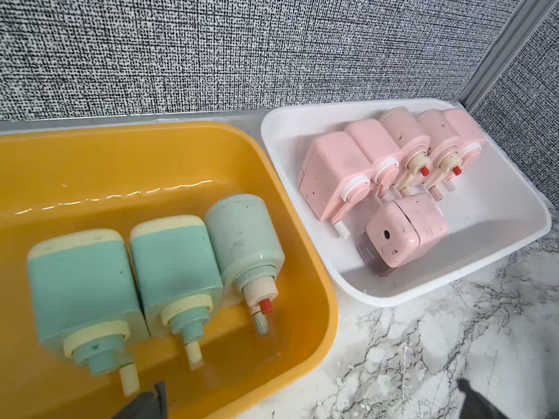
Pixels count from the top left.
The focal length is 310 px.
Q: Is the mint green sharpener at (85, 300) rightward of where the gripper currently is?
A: no
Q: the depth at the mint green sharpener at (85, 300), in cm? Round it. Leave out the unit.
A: 18
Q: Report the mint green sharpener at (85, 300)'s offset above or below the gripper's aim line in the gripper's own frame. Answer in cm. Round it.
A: 3 down
